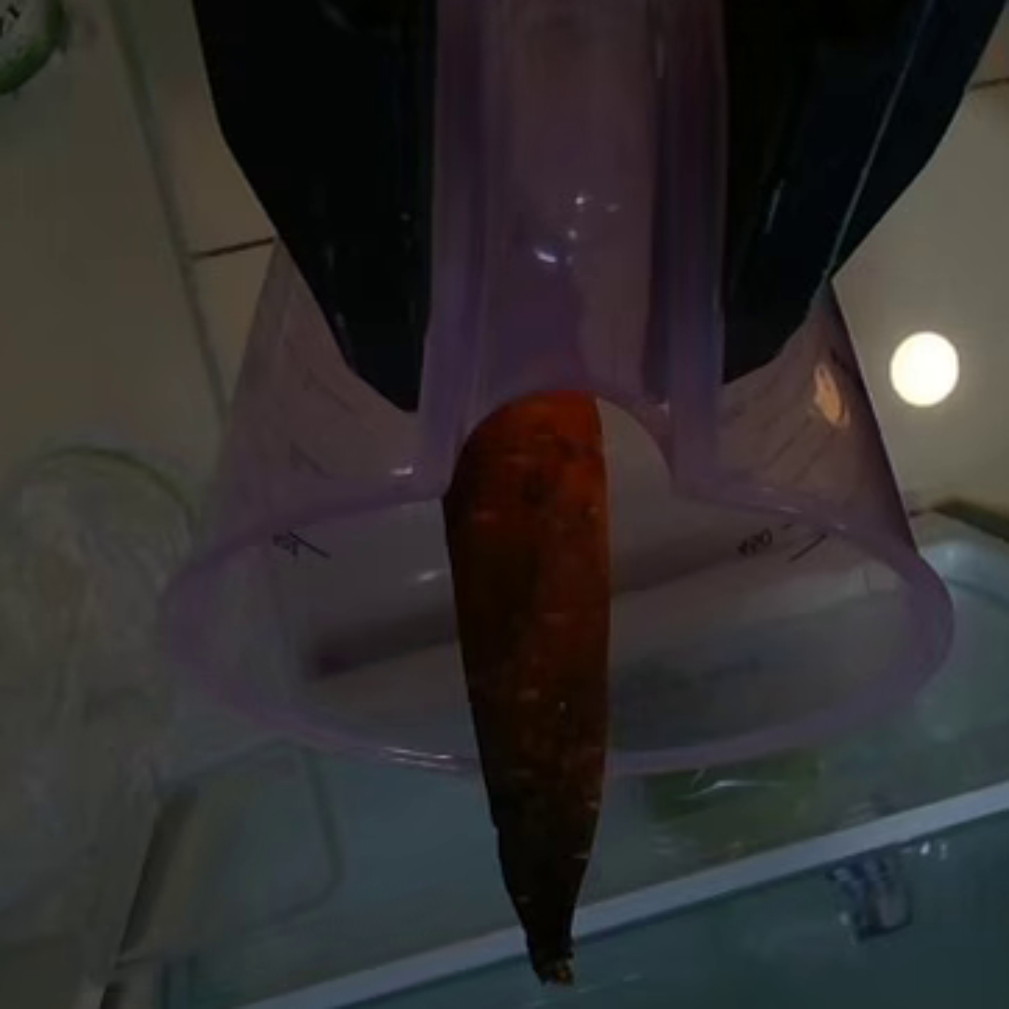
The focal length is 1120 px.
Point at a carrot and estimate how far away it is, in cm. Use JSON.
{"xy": [528, 508], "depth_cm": 9.8}
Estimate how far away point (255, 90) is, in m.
0.072
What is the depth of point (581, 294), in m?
0.093
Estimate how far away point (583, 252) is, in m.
0.093
